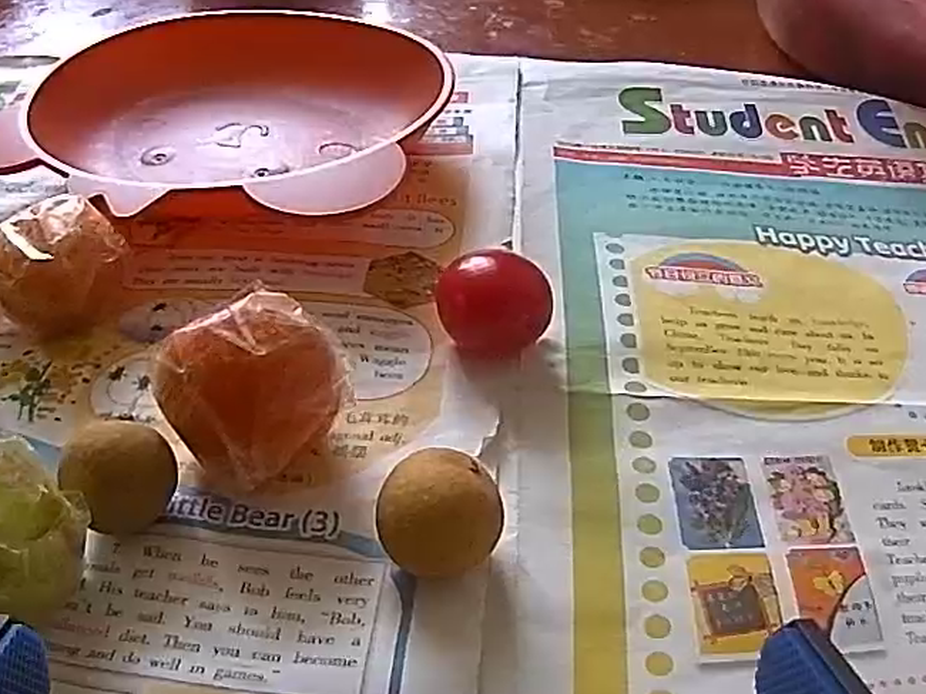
Trimming the image from the bottom edge upward, which of the brown longan or the wrapped oranges stays visible longer? The wrapped oranges
From the camera's own point of view, is the wrapped oranges toward its right or left? Left
Suppose a light puff of air blows the brown longan slightly toward the camera's left. Do the brown longan and the wrapped oranges end up closer together or further apart? Closer together
